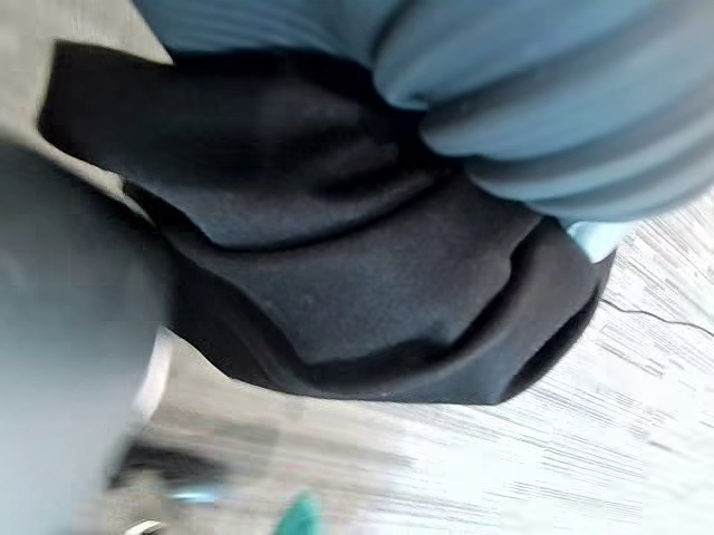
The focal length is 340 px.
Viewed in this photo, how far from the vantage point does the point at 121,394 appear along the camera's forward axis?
0.091 m

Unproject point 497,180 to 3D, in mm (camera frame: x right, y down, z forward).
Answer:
(26, -20, 68)

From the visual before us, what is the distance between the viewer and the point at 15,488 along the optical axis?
0.063 meters

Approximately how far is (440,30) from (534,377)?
3.75 inches

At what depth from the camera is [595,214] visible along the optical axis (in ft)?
0.231

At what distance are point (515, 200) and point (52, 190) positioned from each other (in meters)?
0.101

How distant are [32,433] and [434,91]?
4.01 inches

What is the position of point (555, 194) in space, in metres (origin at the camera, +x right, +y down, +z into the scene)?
(0.037, -0.016, 0.066)

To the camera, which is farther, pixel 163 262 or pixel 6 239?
pixel 163 262

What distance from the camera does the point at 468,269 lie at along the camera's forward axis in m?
0.074

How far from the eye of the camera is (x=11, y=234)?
2.44 inches

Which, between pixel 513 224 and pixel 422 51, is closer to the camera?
pixel 422 51

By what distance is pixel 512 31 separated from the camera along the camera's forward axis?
0.155 ft

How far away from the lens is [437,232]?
7.3cm

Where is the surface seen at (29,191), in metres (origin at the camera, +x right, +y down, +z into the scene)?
(-0.072, -0.019, 0.072)

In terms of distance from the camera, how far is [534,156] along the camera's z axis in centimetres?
6.3

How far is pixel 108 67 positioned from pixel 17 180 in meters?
0.030

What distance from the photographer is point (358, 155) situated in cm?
7.0

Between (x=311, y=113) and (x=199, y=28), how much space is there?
2.4 centimetres

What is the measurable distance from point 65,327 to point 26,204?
2.8 cm

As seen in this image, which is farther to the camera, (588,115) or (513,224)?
(513,224)
